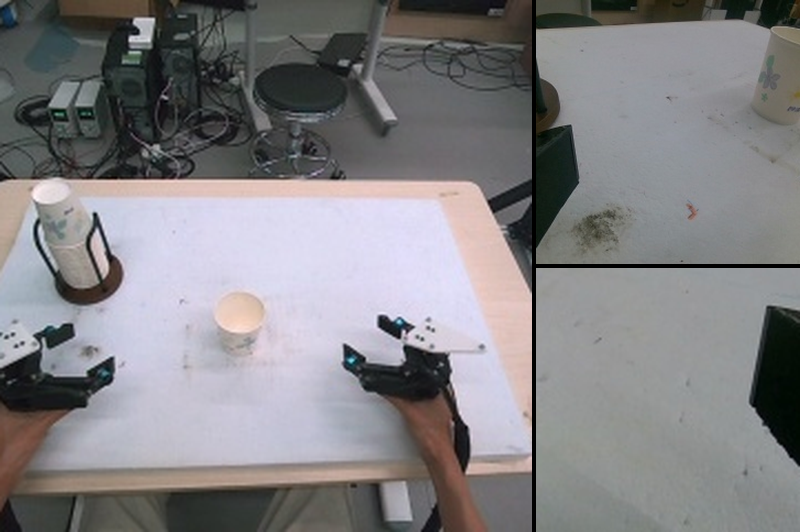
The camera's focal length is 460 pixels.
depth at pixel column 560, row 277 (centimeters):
22.6
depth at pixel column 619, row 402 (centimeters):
17.0
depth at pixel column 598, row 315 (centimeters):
20.6
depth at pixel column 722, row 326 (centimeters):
21.1
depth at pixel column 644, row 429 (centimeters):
16.3
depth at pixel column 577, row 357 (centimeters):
18.4
